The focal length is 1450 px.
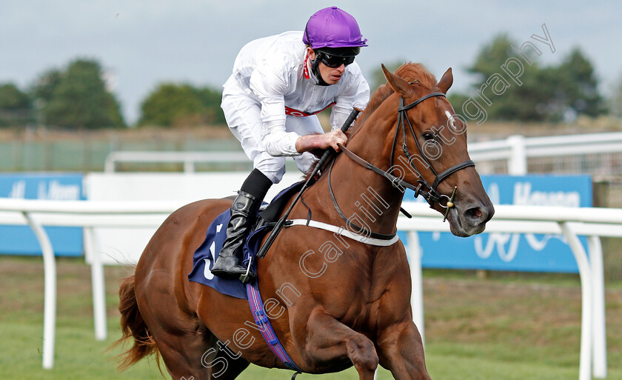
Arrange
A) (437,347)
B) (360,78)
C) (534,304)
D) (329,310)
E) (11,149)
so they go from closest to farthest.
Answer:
(329,310)
(360,78)
(437,347)
(534,304)
(11,149)

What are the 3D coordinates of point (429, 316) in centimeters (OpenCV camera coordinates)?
(113, 121, 1390)

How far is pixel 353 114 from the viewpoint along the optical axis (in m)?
6.73

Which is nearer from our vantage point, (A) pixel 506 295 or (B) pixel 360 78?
(B) pixel 360 78

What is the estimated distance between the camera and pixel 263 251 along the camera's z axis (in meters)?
6.65

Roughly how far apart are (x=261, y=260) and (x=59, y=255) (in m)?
14.0

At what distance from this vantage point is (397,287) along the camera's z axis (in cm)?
615

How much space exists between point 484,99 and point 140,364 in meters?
5.07

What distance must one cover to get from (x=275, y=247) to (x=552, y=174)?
429 inches

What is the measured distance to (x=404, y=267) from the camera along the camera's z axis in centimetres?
635

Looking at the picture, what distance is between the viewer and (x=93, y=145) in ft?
183

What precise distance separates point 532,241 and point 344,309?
364 inches

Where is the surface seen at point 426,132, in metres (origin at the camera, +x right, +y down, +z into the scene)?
(0.45, -0.22, 5.62)

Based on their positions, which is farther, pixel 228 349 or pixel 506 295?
pixel 506 295

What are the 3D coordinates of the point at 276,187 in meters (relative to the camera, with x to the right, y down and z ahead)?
(-0.38, -0.03, 16.03)

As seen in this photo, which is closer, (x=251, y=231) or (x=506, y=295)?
(x=251, y=231)

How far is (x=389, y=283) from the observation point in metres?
6.14

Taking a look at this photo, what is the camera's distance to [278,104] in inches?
267

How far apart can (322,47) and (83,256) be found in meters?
14.2

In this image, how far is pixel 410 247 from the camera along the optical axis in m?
9.59

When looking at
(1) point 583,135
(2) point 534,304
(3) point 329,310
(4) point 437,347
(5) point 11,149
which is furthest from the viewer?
(5) point 11,149

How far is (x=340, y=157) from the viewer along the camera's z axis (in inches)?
258

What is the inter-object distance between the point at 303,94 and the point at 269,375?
3.64 m
